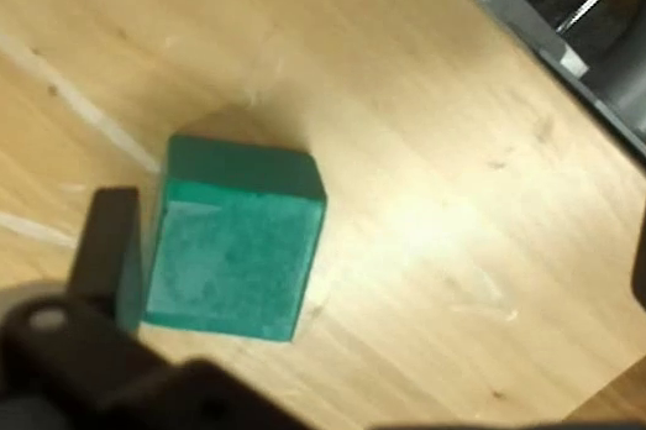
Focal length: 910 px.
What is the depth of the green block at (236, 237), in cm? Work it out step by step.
True size ~ 3.9 cm
Edges: (223, 333), (249, 146)
Size in the image = sqrt((249 - 223)**2 + (333 - 146)**2) = 189 px
Distance from the camera = focal length * true size / size in the image = 910 * 3.9 / 189 = 18.8 cm
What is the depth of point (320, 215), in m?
0.177
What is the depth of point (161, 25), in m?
0.183
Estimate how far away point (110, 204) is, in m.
0.146
